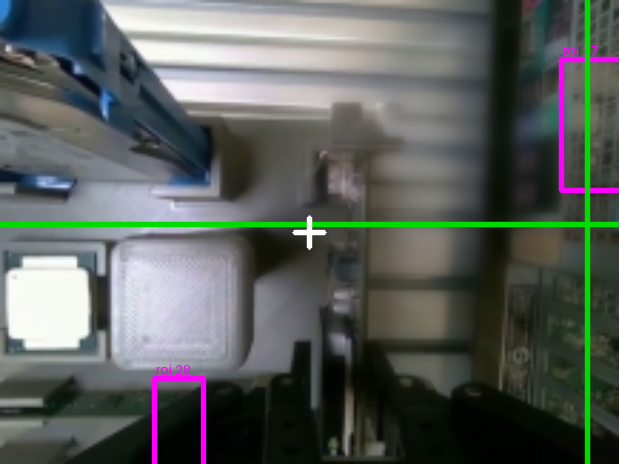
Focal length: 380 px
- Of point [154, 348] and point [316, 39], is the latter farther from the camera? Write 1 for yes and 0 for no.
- 1
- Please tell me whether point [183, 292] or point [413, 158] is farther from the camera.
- Point [413, 158].
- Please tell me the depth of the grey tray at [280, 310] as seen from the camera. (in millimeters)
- About 218 millimeters.
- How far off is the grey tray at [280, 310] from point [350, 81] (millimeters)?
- About 139 millimeters.
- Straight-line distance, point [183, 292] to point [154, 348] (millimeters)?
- About 13 millimeters.
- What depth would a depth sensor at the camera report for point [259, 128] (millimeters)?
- About 215 millimeters.
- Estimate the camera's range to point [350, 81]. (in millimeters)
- About 223 millimeters.
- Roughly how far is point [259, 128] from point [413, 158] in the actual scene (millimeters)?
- About 92 millimeters.
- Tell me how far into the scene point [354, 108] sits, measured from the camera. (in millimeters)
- About 97 millimeters.
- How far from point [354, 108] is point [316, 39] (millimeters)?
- About 149 millimeters.
